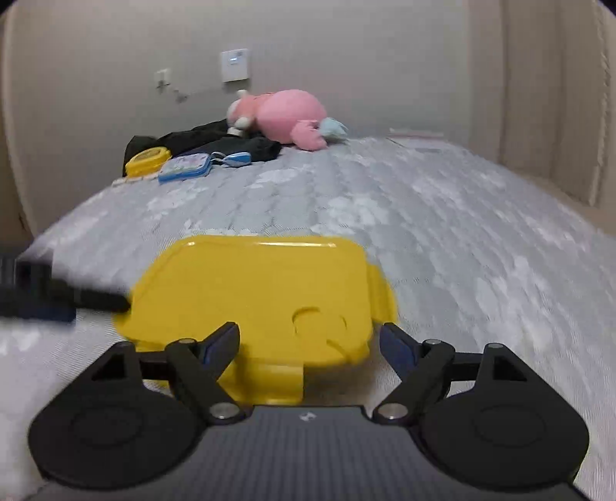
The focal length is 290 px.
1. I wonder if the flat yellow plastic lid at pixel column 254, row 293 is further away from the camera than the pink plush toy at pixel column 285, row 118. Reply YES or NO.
NO.
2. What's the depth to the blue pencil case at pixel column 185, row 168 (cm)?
From the lens, the blue pencil case at pixel column 185, row 168 is about 68.4 cm away.
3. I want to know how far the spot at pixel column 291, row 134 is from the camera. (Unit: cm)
The spot at pixel column 291, row 134 sits 91.3 cm from the camera.
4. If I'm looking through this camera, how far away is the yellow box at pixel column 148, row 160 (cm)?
The z-distance from the camera to the yellow box at pixel column 148, row 160 is 74.2 cm.
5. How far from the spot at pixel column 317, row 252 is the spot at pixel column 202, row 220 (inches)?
The segment joining the spot at pixel column 202, row 220 and the spot at pixel column 317, row 252 has a length of 11.6 in.
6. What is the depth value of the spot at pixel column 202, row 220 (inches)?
The distance from the camera to the spot at pixel column 202, row 220 is 18.1 in.
